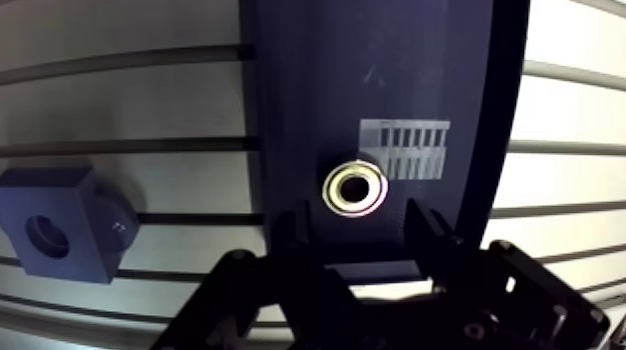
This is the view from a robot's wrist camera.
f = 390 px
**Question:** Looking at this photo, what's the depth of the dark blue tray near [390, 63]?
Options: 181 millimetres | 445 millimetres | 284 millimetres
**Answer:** 181 millimetres

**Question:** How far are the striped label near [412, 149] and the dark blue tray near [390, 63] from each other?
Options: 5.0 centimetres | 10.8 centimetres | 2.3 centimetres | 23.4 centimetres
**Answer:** 5.0 centimetres

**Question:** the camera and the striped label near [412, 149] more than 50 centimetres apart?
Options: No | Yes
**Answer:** No

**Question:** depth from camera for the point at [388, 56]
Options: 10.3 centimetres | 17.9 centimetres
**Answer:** 17.9 centimetres

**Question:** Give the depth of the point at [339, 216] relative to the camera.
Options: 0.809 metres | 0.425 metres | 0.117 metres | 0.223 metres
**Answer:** 0.223 metres

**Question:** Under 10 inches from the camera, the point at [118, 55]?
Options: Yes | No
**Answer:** Yes

